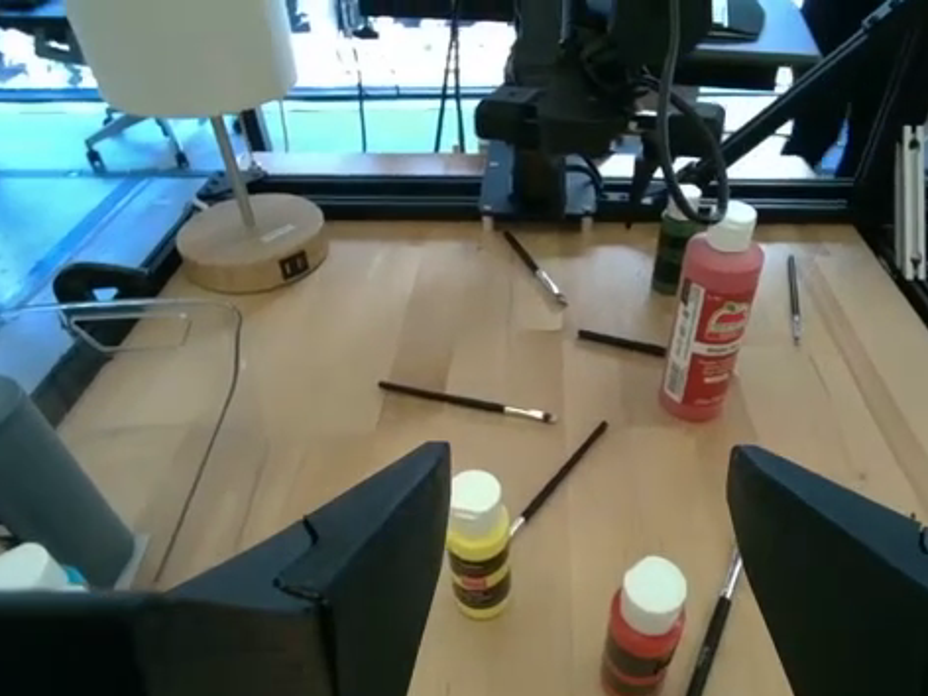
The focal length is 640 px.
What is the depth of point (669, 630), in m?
0.275
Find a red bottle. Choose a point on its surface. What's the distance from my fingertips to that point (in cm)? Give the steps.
Where the fingertips would meet: at (587, 471), depth ≈ 11.0 cm
Red bottle: at (722, 268), depth ≈ 39.6 cm
Ahead = object depth − fingertip depth = 39.6 − 11.0 = 28.6 cm
Right of the fingertips ≈ 11.1 cm
Down from the fingertips ≈ -7.6 cm
Total distance = √(ahead² + right² + down²) = √(28.6² + 11.1² + (-7.6)²) = 31.6 cm
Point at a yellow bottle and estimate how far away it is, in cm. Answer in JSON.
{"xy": [476, 541], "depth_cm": 31.5}
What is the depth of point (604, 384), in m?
0.511
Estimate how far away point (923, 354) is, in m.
0.540
